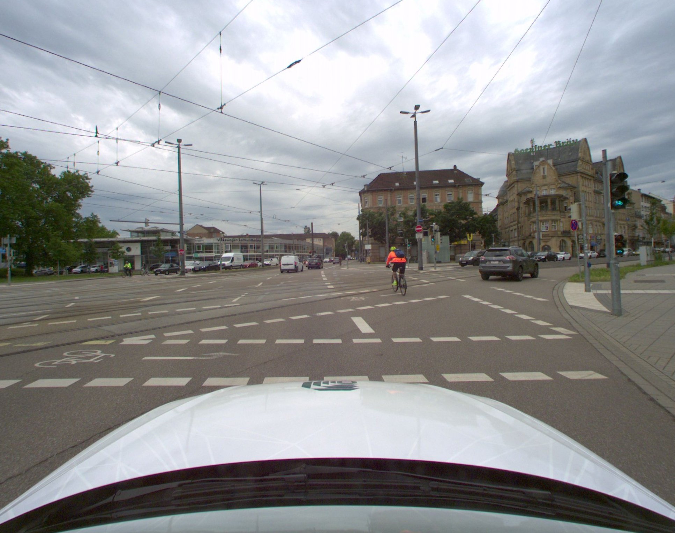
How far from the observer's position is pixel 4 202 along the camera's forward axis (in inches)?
1591

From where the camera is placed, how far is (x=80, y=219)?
5318 cm

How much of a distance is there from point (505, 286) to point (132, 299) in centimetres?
1486

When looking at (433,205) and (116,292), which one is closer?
(116,292)

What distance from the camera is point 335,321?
7.58m

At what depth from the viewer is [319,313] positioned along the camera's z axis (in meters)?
8.62

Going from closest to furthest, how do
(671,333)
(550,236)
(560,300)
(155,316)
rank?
(671,333)
(155,316)
(560,300)
(550,236)

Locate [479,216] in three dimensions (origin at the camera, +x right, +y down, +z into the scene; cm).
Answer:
(2655, -932, 6413)

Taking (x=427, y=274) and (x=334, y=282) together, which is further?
(x=427, y=274)

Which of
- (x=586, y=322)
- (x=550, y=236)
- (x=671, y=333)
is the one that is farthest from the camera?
(x=550, y=236)

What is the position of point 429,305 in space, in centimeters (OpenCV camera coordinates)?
(258, 108, 961)

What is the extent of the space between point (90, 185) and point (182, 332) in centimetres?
6666

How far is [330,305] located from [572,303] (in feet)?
22.2

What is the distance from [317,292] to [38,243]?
175ft

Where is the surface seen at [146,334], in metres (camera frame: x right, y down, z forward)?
(-3.68, 1.28, 6.45)

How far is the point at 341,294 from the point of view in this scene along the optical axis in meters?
12.4

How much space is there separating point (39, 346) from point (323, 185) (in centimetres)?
1566

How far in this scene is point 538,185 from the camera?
59085 millimetres

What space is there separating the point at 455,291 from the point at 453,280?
520cm

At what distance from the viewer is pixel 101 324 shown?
7661 millimetres

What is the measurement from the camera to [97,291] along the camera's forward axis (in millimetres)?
18147

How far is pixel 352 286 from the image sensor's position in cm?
1556
